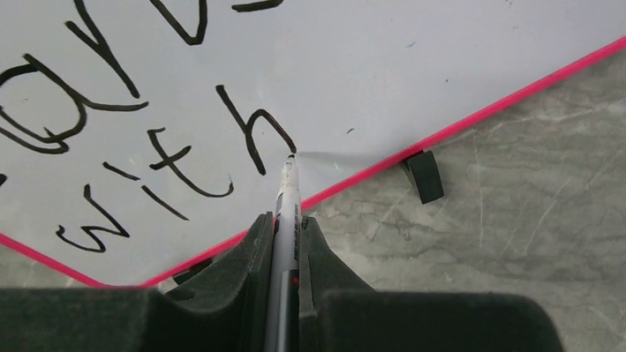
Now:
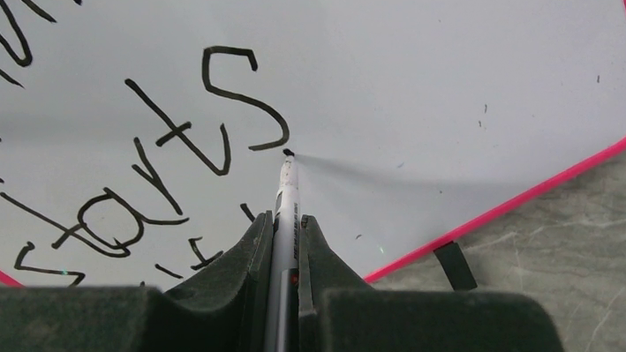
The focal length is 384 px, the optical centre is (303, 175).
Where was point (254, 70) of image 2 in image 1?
out of view
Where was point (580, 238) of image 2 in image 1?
[536, 133]
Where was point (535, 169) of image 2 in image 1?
[510, 60]
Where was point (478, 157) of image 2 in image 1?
[458, 45]
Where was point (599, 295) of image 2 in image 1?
[548, 187]
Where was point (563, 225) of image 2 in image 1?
[522, 120]
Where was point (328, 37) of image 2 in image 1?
out of view
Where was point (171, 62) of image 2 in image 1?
out of view
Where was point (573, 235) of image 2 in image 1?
[530, 130]
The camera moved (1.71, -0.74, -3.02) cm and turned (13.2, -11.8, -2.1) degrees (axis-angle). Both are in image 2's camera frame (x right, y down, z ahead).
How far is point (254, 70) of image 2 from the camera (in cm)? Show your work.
Same point in image 1: out of view, so can't triangulate
Depth ≈ 17.1 cm
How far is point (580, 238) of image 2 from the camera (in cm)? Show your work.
Same point in image 1: (536, 133)
Lens distortion: small
Corrected for the turn = (536, 133) rotated by (-13.2, 11.8, 2.1) degrees = (663, 234)
Parallax in x = 663 - 580 = 83 px
Pixels from centre = 663 - 303 = 360 px
Depth = (focal length * move right - pixels from centre * move ahead) / parallax = (384 * 1.71 - 360 * (-3.02)) / 83 = (656.64 - (-1087.2)) / 83 = 1743.84 / 83 = 21.0 cm
